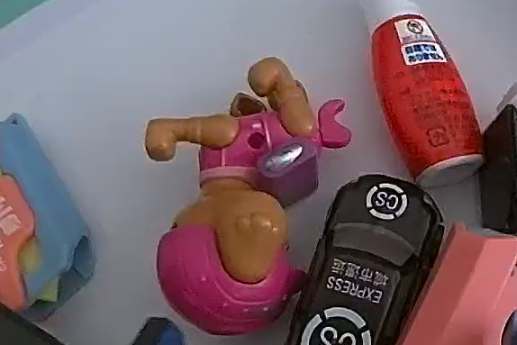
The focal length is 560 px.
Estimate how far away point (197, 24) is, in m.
0.201
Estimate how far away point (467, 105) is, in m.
0.165
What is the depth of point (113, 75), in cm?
19.7
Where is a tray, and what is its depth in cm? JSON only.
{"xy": [113, 37], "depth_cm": 20.2}
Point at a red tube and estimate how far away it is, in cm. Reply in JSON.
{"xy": [422, 94], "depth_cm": 16.2}
